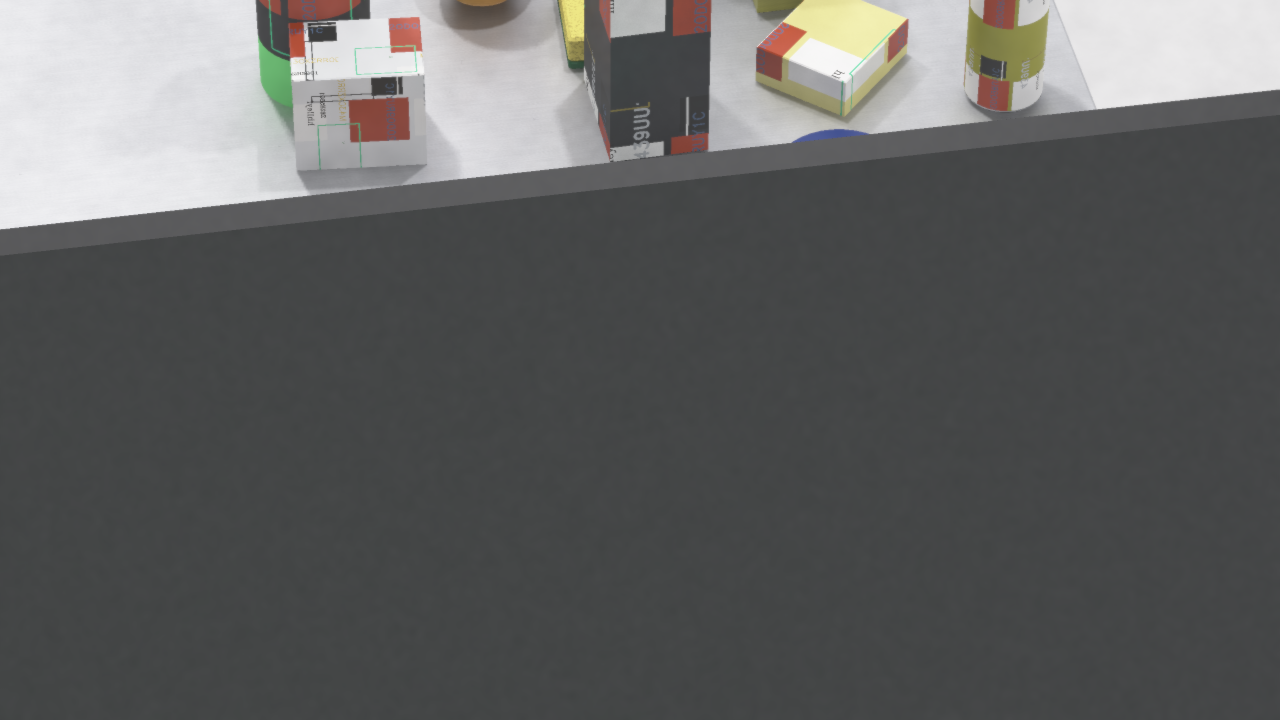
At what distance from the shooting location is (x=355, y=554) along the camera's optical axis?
252.7 centimetres

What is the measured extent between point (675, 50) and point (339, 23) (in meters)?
0.225

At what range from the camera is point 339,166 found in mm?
3145

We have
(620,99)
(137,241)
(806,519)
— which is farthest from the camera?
(620,99)

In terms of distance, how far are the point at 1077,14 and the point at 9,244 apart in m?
2.350

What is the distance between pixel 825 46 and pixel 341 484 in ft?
2.654

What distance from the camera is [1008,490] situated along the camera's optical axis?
2.582 meters

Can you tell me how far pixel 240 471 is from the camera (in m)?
2.472

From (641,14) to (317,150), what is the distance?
237 mm

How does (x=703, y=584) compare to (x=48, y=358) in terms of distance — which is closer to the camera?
(x=48, y=358)

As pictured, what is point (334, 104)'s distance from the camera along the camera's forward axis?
10.202 feet

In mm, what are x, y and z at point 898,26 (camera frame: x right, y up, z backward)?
(175, 225, -3215)

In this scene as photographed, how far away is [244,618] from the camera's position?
254.4cm

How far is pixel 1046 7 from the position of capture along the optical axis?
3.148m

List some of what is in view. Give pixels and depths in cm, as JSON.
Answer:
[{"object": "box", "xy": [358, 93], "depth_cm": 310.5}]

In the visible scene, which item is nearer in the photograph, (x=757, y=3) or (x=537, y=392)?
(x=537, y=392)

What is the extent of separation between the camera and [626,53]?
3.094 m

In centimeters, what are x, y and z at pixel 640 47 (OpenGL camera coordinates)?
(0.0, 20.3, -309.3)
